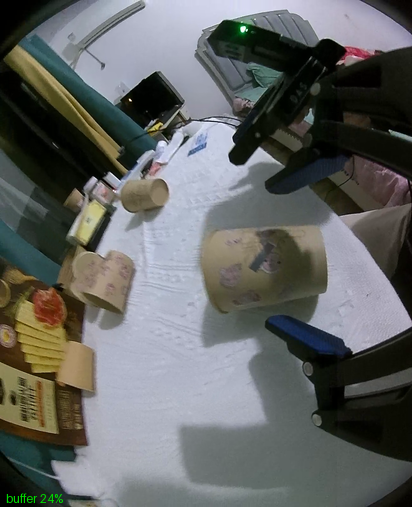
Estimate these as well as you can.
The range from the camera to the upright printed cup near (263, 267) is 0.13 metres.
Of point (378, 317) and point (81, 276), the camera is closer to point (378, 317).
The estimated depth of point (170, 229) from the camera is 0.31 metres.
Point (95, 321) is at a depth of 0.31 metres.
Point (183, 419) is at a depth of 0.15 metres.
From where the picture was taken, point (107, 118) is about 0.75 metres away.
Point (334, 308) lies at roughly 0.14 metres from the camera.
